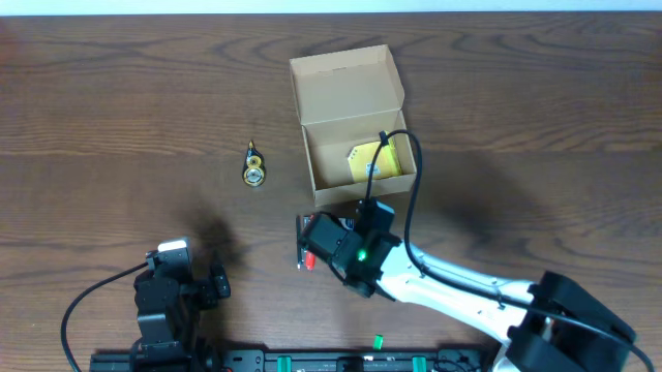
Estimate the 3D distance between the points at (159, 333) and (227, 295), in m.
0.183
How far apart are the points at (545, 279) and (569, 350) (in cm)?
7.5
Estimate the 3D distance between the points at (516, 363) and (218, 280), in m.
0.478
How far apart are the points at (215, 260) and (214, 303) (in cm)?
6.7
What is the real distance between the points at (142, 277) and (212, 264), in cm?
10.8
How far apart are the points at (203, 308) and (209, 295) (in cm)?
3.1
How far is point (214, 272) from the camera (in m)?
0.751
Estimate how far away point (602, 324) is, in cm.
43.7
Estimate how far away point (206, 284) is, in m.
0.727
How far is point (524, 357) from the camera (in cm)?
41.1
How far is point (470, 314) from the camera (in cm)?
47.3
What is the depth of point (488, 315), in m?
0.457
